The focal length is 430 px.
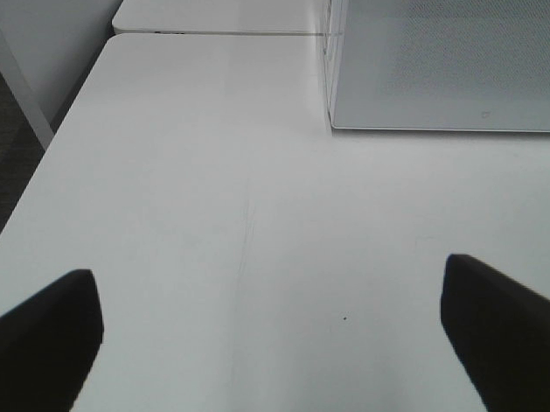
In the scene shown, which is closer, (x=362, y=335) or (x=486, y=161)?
(x=362, y=335)

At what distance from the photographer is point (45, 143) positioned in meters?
0.639

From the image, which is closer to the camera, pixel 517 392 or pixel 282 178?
pixel 517 392

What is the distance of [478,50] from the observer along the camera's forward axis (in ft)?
1.466

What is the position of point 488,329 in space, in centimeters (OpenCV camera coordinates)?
(4.9, 2.8, 10.2)

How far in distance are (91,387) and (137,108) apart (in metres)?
0.364

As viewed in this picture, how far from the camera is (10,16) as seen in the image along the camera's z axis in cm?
51.9

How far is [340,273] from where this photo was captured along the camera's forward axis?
0.419 metres

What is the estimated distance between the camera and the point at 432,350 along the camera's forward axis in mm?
372

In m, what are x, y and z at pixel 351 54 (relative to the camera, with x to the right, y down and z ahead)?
(0.080, -0.159, 0.449)

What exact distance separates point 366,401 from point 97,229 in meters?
0.306

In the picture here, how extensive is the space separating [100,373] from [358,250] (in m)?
0.255

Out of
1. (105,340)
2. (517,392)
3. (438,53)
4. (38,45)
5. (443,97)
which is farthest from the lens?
(38,45)

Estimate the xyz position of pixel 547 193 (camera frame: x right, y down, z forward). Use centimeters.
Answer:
(30.1, -1.4, 48.2)

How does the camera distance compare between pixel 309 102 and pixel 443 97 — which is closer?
pixel 443 97

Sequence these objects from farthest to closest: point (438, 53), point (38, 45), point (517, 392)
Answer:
1. point (38, 45)
2. point (438, 53)
3. point (517, 392)

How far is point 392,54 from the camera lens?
453 millimetres

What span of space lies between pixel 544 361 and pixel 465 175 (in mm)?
456

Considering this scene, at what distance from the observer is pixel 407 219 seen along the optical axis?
0.460m

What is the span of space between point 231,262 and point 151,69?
36.9 cm

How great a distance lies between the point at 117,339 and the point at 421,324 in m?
0.264

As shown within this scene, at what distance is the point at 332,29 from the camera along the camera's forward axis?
472 millimetres

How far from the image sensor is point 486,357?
0.104 meters
